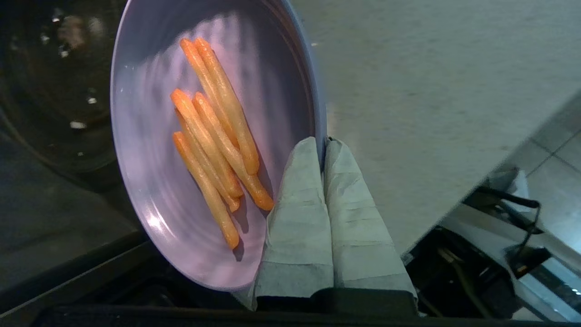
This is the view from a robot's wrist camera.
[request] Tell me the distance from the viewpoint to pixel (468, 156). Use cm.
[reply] Around 24.0 centimeters
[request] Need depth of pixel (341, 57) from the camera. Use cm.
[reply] Around 26.5 centimeters
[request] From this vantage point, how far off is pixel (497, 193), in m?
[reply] Around 0.856 meters
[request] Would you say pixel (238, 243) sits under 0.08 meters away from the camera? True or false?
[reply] False
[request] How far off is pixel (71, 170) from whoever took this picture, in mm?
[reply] Around 341 millimeters
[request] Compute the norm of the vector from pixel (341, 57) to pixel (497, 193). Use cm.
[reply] Around 83.9 centimeters
